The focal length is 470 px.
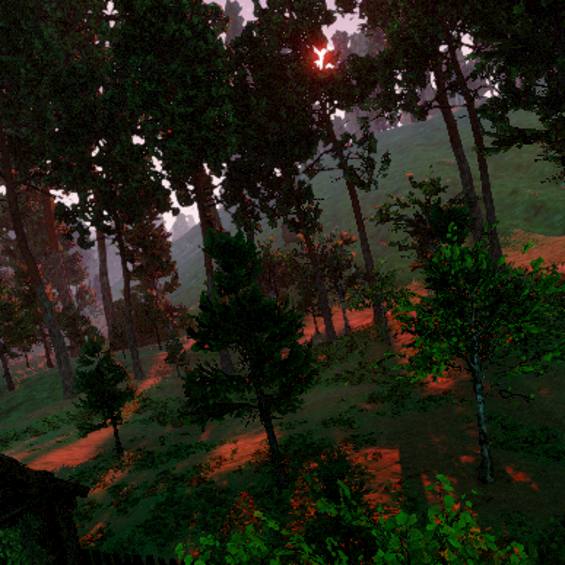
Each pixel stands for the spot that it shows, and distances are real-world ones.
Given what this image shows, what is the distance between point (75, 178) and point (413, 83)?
86.0 ft

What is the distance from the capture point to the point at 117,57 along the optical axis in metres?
33.1

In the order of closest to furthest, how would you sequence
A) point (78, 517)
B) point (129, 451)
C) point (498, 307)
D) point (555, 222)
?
point (78, 517), point (498, 307), point (129, 451), point (555, 222)

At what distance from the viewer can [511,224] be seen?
48046 millimetres

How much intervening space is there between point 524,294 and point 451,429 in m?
7.81

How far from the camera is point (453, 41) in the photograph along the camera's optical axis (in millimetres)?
35858

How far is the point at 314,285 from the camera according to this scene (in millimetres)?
39358

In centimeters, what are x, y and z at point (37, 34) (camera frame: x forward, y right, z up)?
(3868, -1876, 1896)

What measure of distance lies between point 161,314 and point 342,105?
2651 cm

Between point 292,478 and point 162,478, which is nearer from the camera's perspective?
point 292,478

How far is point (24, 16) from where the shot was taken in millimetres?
37890

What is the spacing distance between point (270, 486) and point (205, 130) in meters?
22.9

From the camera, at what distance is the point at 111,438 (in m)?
27.9

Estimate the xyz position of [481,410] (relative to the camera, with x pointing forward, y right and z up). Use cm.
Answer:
(1386, 617, -400)

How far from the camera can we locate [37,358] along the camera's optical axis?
2672 inches

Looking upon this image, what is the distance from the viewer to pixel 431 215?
21.5 meters

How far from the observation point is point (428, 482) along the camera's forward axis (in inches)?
554

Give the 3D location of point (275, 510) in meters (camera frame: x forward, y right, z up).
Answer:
(14.26, -0.20, -7.21)

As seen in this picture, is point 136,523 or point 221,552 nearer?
point 221,552

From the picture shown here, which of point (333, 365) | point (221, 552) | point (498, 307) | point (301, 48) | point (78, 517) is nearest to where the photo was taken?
point (221, 552)

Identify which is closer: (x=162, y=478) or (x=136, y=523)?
(x=136, y=523)

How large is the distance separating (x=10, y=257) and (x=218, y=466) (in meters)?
63.6

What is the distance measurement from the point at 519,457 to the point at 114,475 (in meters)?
17.3
